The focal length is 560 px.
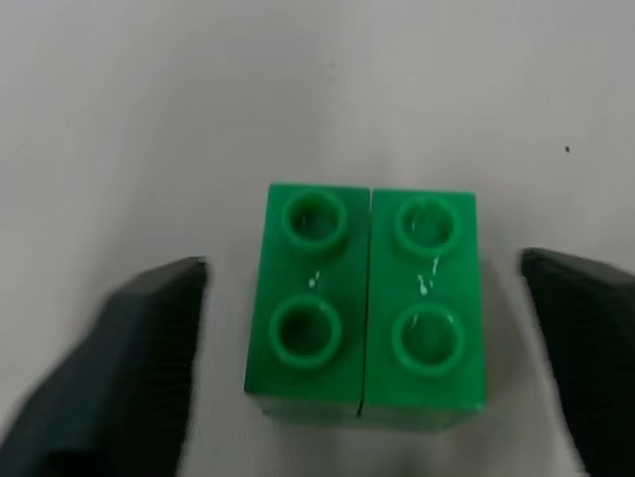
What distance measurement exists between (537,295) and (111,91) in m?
0.105

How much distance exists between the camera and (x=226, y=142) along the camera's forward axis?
0.419ft

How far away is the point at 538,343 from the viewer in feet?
0.341

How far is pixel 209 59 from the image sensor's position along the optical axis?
0.136 m

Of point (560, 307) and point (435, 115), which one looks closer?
point (560, 307)

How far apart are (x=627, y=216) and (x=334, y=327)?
0.073 metres

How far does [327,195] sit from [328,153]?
1.41 inches

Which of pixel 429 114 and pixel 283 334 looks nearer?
pixel 283 334

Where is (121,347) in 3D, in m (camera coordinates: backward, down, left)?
(-0.071, 0.014, 0.025)

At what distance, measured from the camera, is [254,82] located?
0.134m

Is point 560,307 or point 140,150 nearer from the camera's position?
point 560,307

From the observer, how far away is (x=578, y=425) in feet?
0.274

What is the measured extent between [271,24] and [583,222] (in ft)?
0.288

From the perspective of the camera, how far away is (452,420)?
3.52 inches

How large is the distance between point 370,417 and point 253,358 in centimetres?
2.3

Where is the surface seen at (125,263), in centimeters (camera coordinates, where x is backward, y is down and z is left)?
(-11.5, 0.5, 4.0)

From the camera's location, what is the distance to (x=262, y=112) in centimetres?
13.0

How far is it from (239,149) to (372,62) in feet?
0.128

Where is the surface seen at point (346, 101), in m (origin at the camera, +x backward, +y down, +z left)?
(-0.131, -0.032, -0.007)

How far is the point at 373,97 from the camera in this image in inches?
5.16

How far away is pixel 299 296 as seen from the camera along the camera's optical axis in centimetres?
8.5
